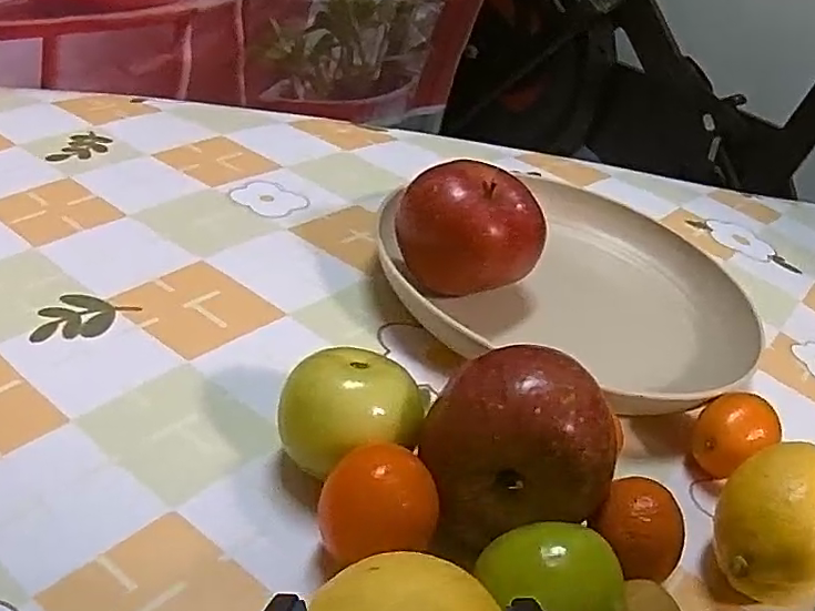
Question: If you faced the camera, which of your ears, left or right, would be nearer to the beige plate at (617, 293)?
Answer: left

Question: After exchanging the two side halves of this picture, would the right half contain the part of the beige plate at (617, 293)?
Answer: no

